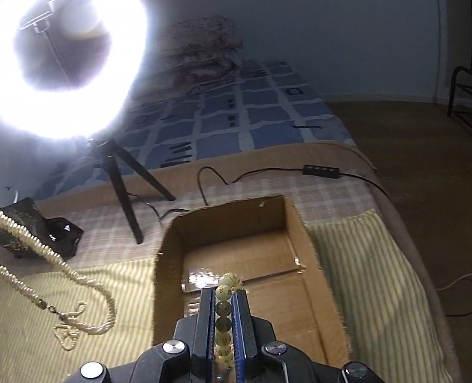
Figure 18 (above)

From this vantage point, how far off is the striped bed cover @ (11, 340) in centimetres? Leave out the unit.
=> 28.0
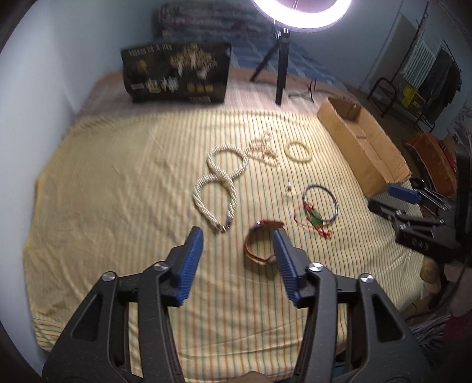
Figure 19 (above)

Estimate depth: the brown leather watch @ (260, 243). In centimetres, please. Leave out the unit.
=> 23.8
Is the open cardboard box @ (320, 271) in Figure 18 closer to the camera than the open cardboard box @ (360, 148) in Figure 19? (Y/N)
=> Y
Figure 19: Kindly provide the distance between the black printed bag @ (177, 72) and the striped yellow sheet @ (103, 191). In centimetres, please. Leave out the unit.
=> 27.4
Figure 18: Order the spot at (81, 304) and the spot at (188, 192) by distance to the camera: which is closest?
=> spot at (81, 304)
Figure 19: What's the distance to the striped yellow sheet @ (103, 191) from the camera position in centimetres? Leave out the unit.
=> 23.3
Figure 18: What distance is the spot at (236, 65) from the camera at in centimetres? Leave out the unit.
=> 102.1
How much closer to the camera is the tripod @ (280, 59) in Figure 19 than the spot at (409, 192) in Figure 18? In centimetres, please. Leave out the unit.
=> 51.3
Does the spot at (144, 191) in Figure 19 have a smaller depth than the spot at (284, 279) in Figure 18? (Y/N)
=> Y
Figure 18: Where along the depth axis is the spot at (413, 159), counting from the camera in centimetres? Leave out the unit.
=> 102.9
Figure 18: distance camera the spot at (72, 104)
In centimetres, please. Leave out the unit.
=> 31.7
